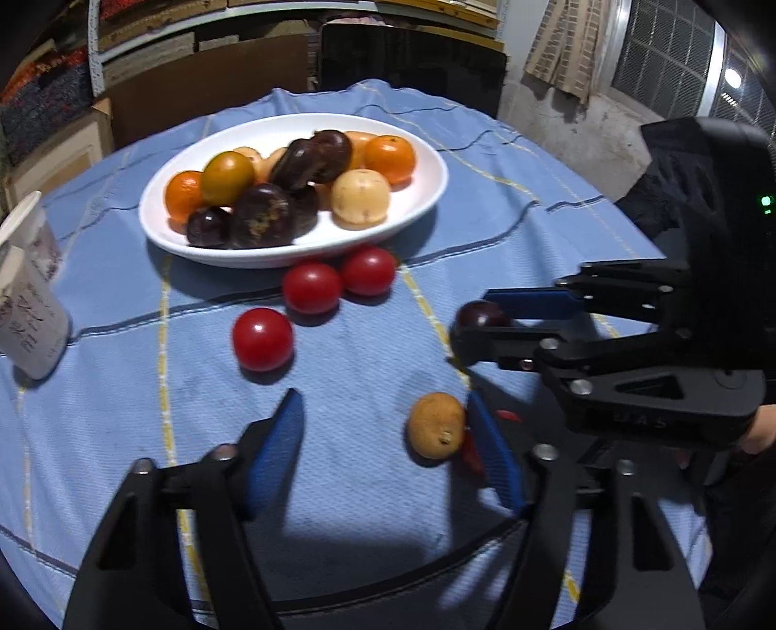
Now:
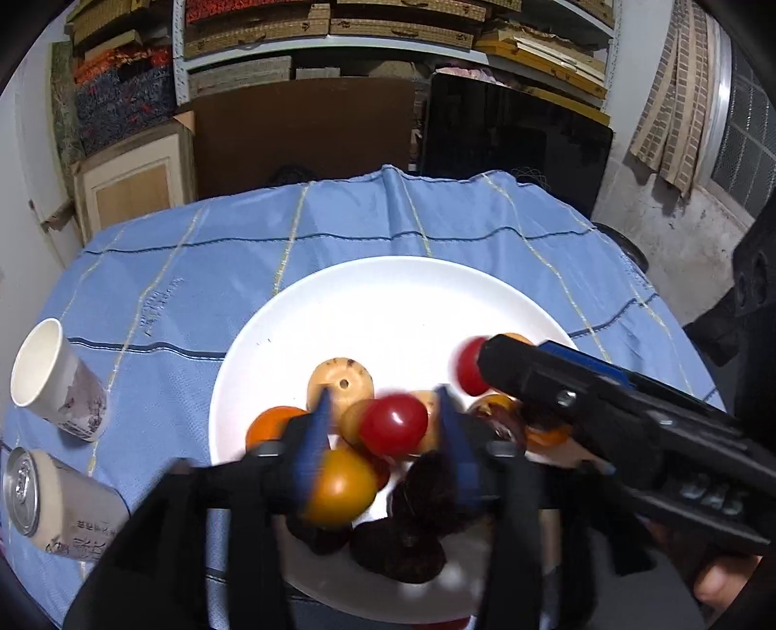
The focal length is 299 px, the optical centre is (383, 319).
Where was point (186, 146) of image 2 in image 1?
[106, 129]
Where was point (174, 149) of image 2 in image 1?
[95, 135]
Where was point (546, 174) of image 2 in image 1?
hidden
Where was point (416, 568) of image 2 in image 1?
[273, 211]
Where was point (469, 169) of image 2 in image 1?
hidden
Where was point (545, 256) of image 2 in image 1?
[409, 120]
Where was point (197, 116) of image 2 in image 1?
[113, 101]
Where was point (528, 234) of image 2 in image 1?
[395, 112]
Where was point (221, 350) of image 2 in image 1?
hidden
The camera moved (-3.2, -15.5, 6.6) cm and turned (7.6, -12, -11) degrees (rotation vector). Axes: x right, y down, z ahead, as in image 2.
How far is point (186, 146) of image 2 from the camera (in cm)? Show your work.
Same point in image 1: (106, 129)
Lens distortion: too large to triangulate
Depth ≈ 75.6 cm
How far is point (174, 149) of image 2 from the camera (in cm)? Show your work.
Same point in image 1: (95, 135)
Lens distortion: too large to triangulate
Depth ≈ 74.3 cm
